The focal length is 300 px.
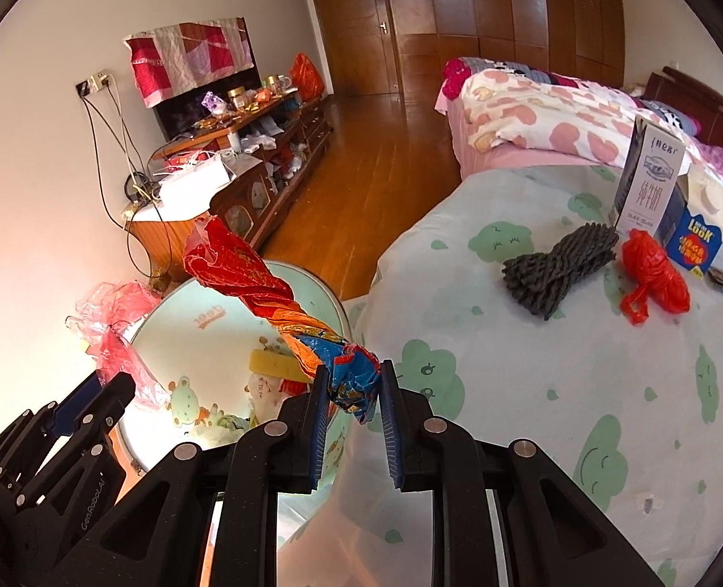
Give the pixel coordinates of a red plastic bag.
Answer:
[653,275]

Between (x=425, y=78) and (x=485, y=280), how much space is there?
11.078ft

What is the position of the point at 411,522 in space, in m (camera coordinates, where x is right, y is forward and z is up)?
(0.025, 0.110, -0.110)

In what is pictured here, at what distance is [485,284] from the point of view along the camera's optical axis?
0.664 feet

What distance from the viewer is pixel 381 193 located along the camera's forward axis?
1.470 meters

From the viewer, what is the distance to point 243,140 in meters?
1.122

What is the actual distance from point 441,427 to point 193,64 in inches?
62.64

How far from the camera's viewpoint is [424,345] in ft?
0.584

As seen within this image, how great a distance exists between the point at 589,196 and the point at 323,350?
1.166 feet

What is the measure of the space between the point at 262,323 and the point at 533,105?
0.941 metres

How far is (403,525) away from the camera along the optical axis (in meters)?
0.110

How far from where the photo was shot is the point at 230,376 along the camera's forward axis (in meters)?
0.355

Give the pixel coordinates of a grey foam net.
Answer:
(562, 270)

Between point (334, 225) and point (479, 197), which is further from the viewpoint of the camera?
point (334, 225)

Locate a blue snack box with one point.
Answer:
(692,246)

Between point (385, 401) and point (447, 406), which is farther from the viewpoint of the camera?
point (447, 406)

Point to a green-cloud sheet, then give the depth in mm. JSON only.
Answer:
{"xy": [547, 415], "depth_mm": 138}

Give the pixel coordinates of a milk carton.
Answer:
[648,184]

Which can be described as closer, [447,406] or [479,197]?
[447,406]

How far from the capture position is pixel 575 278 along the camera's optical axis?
0.604 ft

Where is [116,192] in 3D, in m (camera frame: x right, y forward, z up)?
(-0.996, 0.857, 0.419)

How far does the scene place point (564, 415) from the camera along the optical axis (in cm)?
13.5
